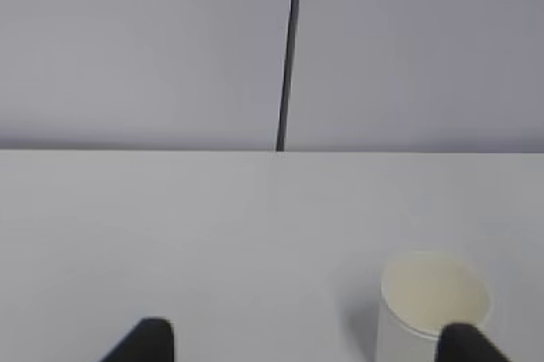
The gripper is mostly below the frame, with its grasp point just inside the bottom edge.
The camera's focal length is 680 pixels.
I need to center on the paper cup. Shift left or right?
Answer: Aligning the TCP with the paper cup requires a shift to the right.
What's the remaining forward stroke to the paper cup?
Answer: Ignoring sideways offset, the paper cup is ahead of the fingertips along the gripper's pointing direction by 31.3 cm.
